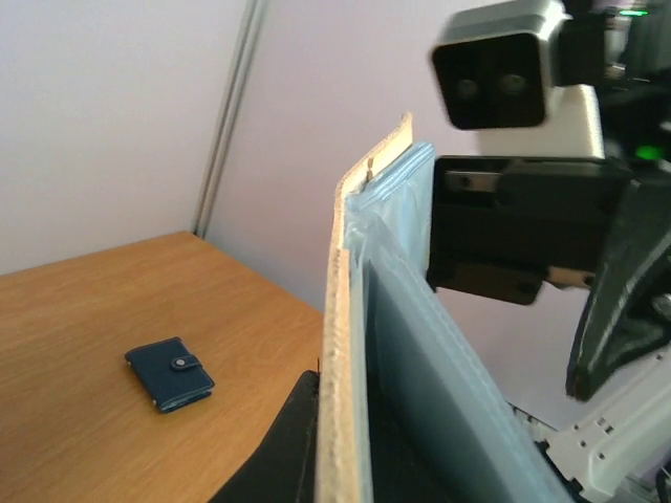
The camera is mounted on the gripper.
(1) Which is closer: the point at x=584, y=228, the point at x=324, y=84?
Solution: point at x=584, y=228
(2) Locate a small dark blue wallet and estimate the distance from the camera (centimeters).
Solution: x=170, y=373, 53.3 centimetres
